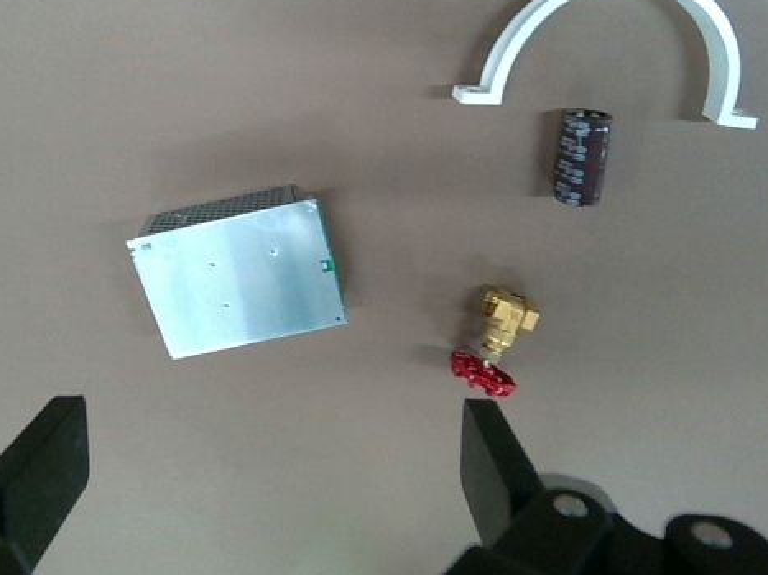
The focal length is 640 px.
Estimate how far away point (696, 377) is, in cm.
52.0
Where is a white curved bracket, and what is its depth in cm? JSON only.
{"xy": [721, 38], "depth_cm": 39.8}
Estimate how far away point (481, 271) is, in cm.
48.2
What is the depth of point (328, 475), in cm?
55.1
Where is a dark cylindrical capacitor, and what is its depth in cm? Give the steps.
Pixel: (584, 127)
Edges: (574, 206), (588, 108)
Size in the image = √((588 - 574)² + (206 - 108)²) = 99 px
Actual size ≈ 6.6 cm
Depth = focal length × actual size / size in the image = 640 × 6.6 / 99 = 42.7 cm
